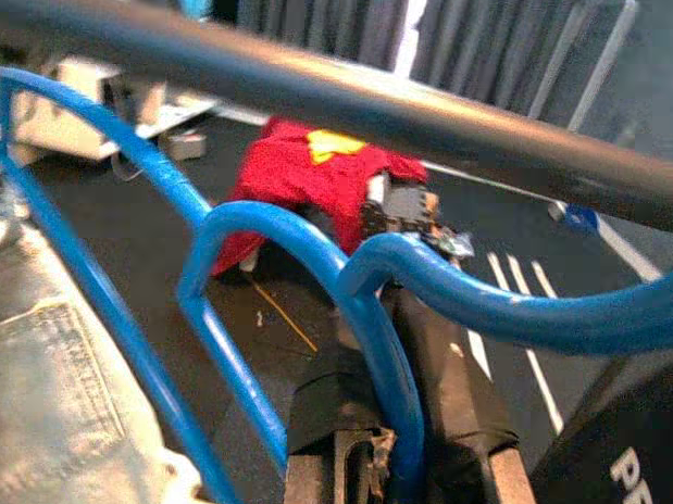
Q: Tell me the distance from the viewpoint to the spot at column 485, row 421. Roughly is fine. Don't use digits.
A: Six centimetres
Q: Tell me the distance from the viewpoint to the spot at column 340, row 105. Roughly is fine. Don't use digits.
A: Eleven centimetres
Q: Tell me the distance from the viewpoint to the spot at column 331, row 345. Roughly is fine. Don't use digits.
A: Seven centimetres
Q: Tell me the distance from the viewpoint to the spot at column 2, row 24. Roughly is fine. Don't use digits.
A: Eleven centimetres
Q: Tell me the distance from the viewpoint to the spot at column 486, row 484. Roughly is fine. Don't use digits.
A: Six centimetres
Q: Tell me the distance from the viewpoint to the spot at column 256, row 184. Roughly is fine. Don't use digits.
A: One hundred eighteen centimetres
